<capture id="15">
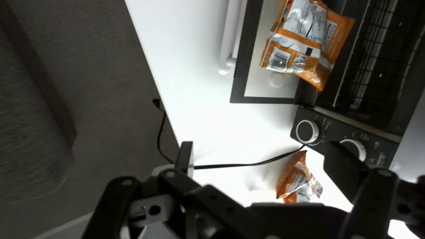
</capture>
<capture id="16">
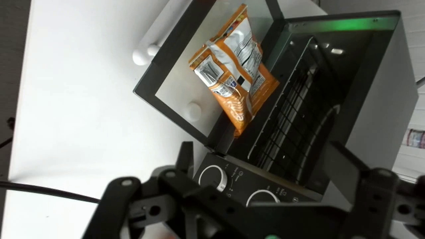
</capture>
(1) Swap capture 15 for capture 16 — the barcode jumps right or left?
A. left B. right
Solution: A
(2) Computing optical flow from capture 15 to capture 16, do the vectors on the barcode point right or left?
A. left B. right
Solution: A
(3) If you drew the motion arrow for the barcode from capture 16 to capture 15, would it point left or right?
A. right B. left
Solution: A
